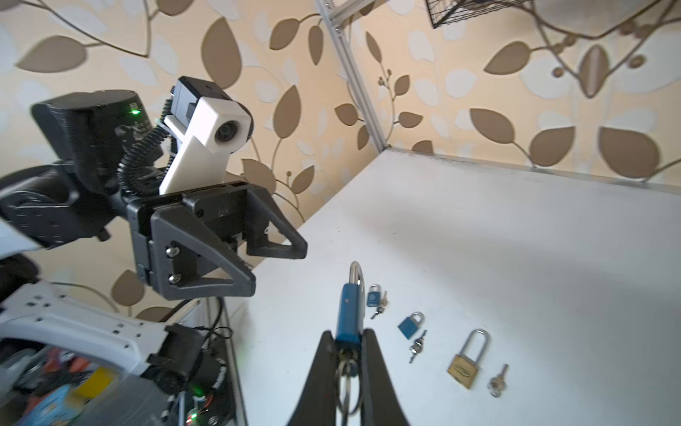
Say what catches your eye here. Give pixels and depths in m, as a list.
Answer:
- blue padlock (348,313): 0.096 m
- key (346,356): 0.079 m

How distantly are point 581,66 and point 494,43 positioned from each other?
145 millimetres

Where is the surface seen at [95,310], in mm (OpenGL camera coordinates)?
(-410, -156, -385)

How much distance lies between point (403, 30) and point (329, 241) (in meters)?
0.53

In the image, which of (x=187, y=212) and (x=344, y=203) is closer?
(x=187, y=212)

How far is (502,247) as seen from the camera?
0.42m

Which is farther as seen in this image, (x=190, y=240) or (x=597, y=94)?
(x=597, y=94)

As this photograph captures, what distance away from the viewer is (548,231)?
1.328ft

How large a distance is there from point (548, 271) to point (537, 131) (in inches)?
11.06

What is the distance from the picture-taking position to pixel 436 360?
34.7cm

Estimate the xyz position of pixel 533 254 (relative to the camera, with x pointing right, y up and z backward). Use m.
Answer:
(0.301, -0.073, -0.390)

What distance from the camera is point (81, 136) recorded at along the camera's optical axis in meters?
0.19

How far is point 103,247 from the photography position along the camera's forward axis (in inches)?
23.21

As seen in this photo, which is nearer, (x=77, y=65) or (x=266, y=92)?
(x=77, y=65)

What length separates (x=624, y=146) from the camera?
15.70 inches

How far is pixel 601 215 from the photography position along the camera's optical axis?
38.5 cm

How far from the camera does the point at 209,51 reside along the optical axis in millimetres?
601

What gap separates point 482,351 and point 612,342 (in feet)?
0.46
